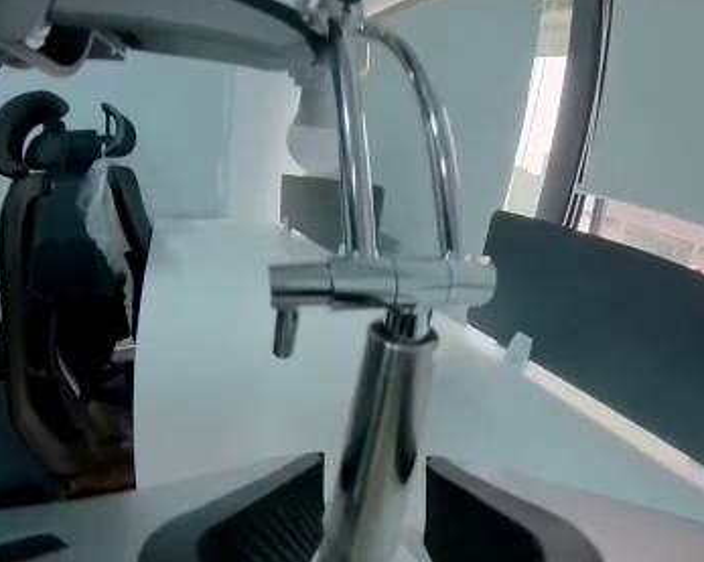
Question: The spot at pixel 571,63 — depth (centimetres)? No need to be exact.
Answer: 57 cm

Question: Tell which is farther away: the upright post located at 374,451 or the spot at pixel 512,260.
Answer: the spot at pixel 512,260

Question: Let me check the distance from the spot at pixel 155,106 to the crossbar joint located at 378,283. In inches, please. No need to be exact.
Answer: 69 in

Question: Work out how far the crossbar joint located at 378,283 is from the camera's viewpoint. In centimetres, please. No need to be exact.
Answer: 9 cm

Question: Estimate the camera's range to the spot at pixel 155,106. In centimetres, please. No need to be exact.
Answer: 128 cm

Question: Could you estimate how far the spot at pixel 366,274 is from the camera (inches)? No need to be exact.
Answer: 3 in

